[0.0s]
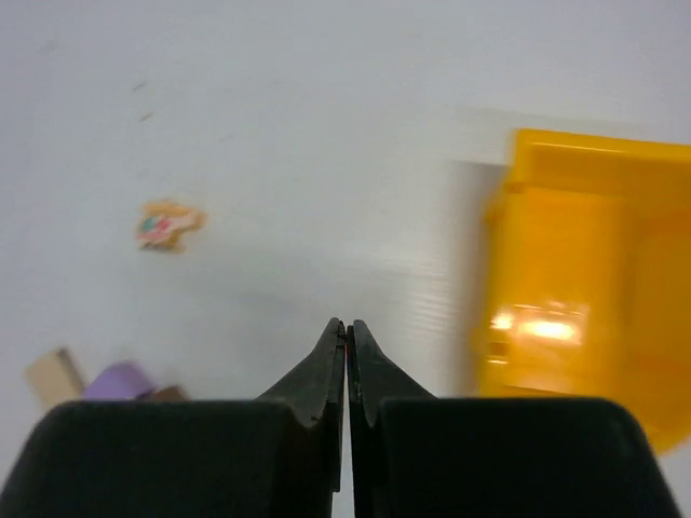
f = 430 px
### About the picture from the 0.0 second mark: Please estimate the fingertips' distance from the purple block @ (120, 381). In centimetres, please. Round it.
22 cm

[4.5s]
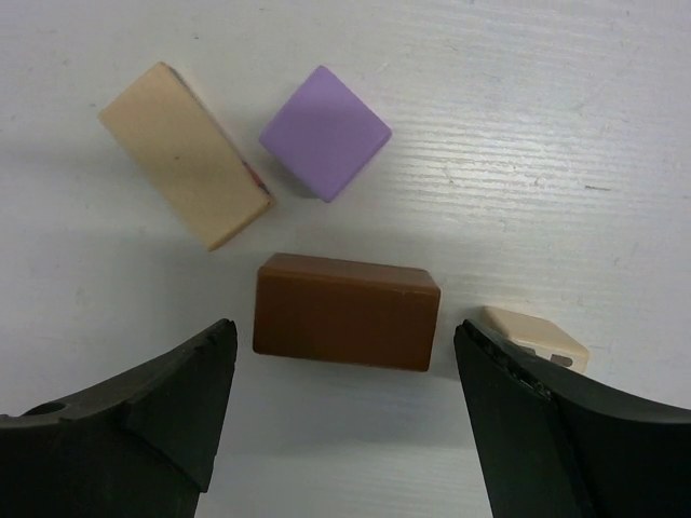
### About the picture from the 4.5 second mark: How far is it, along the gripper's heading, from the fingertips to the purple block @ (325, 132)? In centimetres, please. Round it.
3 cm

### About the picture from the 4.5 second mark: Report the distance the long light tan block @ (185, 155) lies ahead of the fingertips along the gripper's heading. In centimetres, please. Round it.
4 cm

